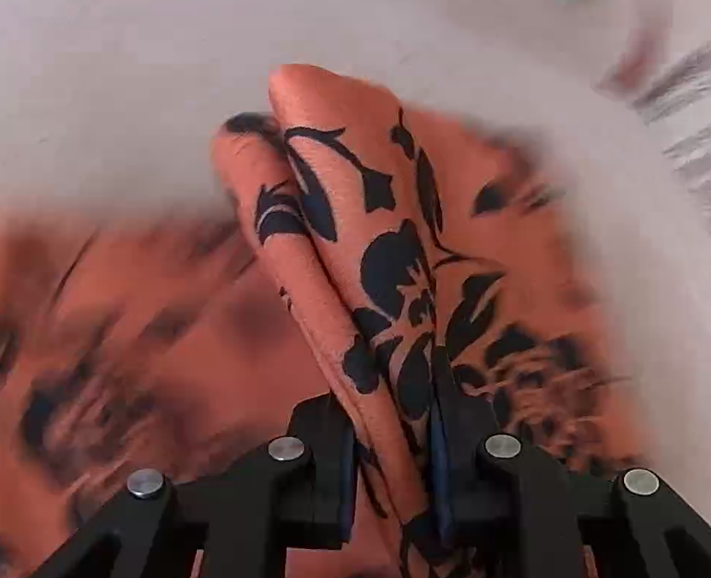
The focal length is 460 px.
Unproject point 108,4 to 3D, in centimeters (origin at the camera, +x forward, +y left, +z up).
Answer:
(23.7, 17.7, 18.9)

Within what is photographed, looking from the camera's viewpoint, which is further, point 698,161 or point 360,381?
point 698,161

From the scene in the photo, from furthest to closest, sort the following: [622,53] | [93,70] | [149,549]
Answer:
1. [622,53]
2. [93,70]
3. [149,549]

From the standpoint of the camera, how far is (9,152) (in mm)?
174

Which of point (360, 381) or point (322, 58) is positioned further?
point (322, 58)

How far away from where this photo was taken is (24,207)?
0.172m

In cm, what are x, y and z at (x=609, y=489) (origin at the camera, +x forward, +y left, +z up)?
(6.8, -4.5, -3.8)

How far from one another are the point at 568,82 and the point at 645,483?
61.3 cm

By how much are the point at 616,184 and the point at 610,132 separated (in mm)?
126

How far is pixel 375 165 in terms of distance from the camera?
97 millimetres

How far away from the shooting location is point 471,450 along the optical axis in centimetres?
8.1

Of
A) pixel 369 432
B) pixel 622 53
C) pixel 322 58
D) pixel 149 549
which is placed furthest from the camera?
pixel 622 53

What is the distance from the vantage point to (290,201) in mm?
97

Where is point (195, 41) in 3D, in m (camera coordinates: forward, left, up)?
(0.261, 0.110, 0.162)

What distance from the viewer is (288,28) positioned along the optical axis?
1.020ft

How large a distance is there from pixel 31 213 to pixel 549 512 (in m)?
0.224

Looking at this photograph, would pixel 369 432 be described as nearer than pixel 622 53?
Yes

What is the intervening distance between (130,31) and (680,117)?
0.780 metres

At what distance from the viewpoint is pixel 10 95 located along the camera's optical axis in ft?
0.596

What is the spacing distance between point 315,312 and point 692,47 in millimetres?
830

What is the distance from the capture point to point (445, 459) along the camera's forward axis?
0.081 m

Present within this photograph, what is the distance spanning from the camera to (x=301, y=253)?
9.5cm
